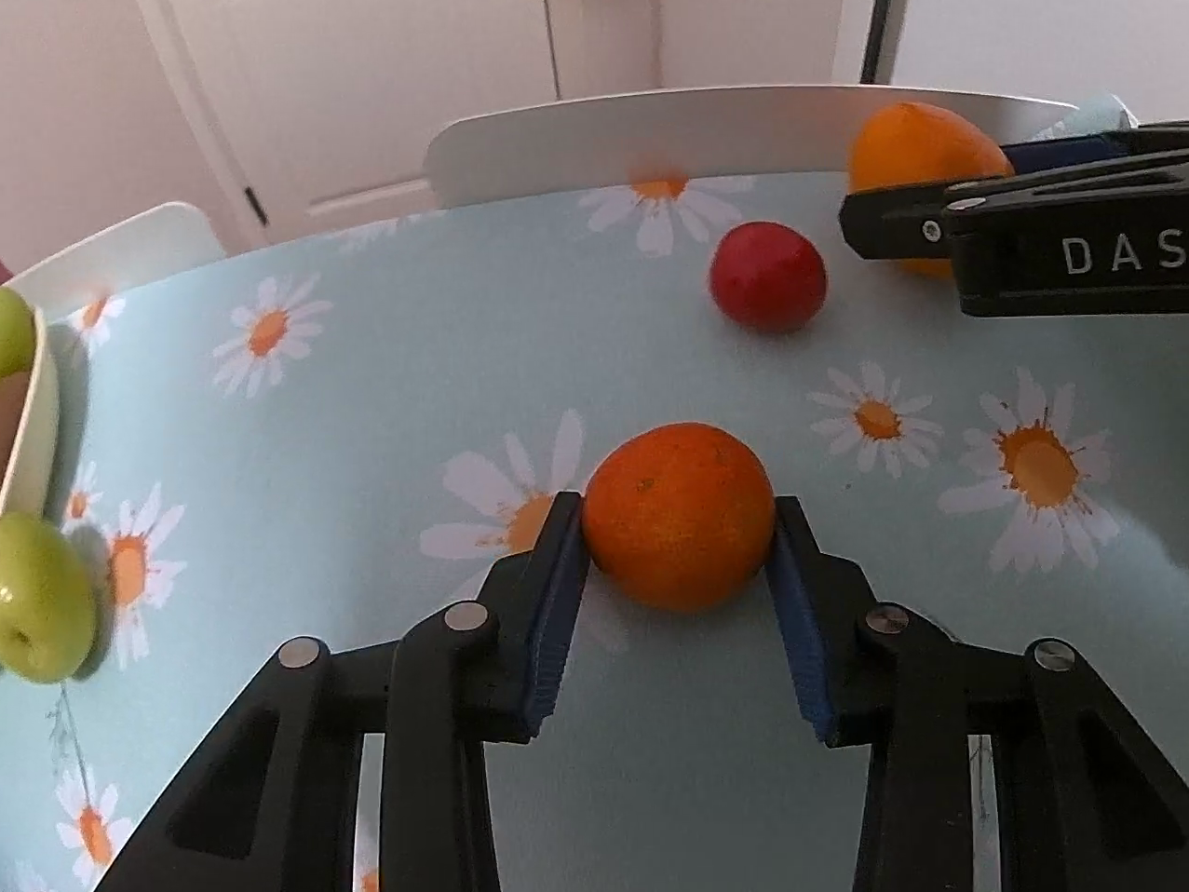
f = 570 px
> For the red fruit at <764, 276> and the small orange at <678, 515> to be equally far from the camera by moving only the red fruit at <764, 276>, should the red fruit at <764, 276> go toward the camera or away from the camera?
toward the camera
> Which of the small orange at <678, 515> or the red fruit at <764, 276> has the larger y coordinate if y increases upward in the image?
the red fruit
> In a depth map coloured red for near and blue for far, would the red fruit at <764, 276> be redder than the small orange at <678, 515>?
no
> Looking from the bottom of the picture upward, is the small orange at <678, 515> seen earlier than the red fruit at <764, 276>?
yes
